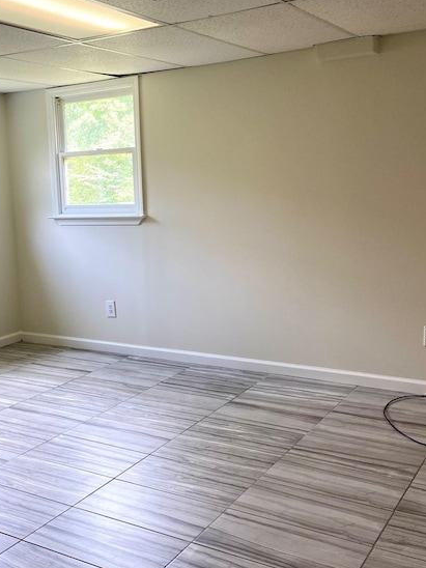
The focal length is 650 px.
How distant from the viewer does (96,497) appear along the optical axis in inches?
117

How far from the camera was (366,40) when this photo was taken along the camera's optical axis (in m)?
3.97

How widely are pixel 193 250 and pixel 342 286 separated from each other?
1.16 meters

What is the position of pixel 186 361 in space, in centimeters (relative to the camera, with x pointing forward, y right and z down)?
(507, -21, 60)

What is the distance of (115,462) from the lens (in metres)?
3.32

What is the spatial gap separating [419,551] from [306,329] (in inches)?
84.1

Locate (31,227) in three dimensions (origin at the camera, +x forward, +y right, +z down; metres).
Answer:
(5.64, -1.61, -0.50)

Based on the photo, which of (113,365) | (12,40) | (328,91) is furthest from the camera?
(113,365)

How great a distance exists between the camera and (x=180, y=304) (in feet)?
16.4

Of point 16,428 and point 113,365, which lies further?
point 113,365

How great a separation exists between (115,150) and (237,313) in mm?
1634

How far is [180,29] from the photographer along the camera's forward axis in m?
3.41

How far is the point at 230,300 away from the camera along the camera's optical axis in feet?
15.7

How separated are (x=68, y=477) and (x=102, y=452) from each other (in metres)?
0.31

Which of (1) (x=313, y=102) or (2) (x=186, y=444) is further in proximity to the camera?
(1) (x=313, y=102)

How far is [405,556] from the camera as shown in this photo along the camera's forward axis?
2508 mm

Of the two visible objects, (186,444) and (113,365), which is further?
(113,365)

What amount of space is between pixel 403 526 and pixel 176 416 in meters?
1.61

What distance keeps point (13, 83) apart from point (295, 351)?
9.77 ft

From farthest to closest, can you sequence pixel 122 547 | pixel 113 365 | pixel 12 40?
pixel 113 365
pixel 12 40
pixel 122 547

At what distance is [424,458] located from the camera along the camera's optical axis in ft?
10.9

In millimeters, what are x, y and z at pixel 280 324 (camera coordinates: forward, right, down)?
(4638, 472, 289)

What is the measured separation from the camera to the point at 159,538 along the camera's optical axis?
262 cm
